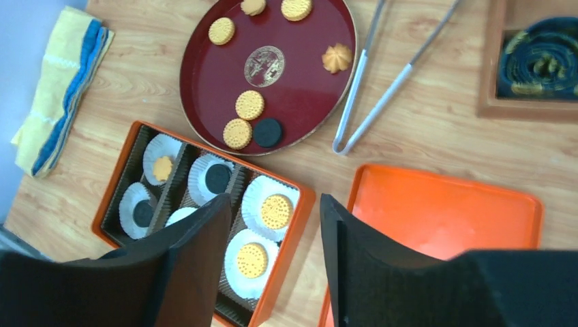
1. Which lies at a smaller distance from the gripper's fingertips, the golden cookie at (251, 259) or the dark red plate at (268, 63)?
The golden cookie.
2. Can you tell me whether the black cookie at (268, 131) or the tan cookie at (221, 30) is closer to the gripper's fingertips?
The black cookie.
